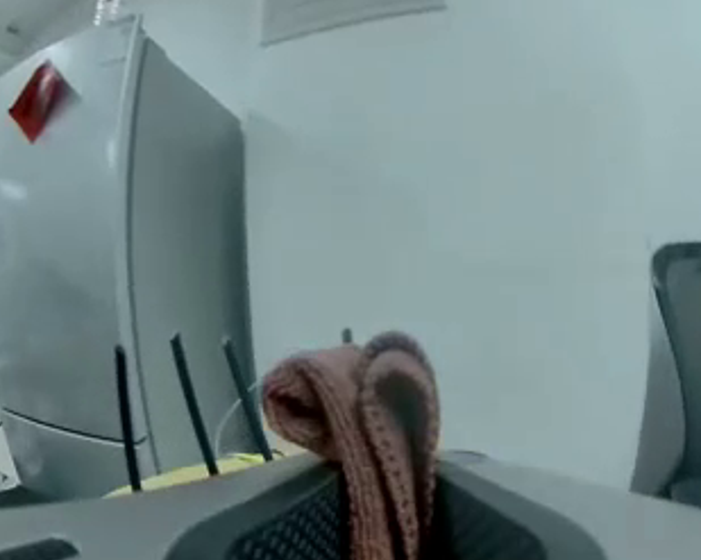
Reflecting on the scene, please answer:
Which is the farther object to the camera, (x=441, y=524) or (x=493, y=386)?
(x=493, y=386)

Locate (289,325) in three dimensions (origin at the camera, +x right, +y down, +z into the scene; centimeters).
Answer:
(-14.4, 10.5, 79.3)

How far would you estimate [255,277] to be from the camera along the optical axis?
817 mm

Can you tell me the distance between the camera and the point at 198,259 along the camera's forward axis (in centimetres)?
83.5

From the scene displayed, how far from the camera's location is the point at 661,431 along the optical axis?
0.52 metres

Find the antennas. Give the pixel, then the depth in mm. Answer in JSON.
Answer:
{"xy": [198, 425], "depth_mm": 345}

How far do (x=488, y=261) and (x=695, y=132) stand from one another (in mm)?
628

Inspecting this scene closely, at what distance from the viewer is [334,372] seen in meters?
0.09

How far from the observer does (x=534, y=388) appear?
613 millimetres

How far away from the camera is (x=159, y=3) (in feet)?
3.90

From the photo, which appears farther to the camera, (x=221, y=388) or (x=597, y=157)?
(x=221, y=388)

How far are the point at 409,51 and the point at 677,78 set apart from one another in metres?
0.67

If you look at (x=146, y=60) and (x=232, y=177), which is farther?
(x=232, y=177)

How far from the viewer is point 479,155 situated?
0.62 meters

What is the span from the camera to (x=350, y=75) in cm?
70.4

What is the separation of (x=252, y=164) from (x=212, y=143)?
185mm

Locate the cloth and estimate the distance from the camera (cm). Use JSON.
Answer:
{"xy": [370, 479], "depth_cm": 8.4}

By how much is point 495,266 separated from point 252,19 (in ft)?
2.96

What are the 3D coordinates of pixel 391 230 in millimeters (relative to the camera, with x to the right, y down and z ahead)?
(84, -104, 696)
